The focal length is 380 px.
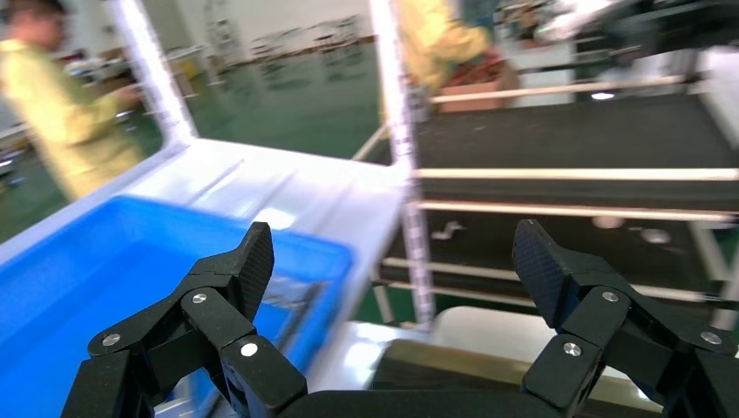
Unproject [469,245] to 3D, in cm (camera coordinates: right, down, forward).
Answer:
(37.5, 12.0, 143.7)

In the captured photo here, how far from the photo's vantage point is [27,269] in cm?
40.1

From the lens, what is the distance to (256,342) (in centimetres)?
9.0

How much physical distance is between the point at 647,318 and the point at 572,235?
4.727 ft

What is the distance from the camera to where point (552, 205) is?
995mm

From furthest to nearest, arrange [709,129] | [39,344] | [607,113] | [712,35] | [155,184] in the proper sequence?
[607,113]
[709,129]
[155,184]
[39,344]
[712,35]

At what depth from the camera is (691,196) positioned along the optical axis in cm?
86.1

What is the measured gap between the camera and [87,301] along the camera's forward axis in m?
0.431

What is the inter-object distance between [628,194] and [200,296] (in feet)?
3.449

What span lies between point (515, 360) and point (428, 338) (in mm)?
156

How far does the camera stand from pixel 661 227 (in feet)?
4.359

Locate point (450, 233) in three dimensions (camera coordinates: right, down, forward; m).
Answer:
(0.316, 0.081, 1.506)

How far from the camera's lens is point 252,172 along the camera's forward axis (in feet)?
2.200

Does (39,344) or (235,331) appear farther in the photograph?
(39,344)

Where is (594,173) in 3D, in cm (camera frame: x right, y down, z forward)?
(55.5, -9.8, 93.1)

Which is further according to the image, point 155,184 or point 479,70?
point 479,70

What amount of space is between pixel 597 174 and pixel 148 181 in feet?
3.218

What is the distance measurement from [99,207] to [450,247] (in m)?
1.182

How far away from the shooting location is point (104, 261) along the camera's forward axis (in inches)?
18.55

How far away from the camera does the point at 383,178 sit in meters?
0.625

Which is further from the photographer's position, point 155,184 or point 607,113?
point 607,113

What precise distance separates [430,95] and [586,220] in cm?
81.8

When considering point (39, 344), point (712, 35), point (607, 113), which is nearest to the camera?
point (712, 35)
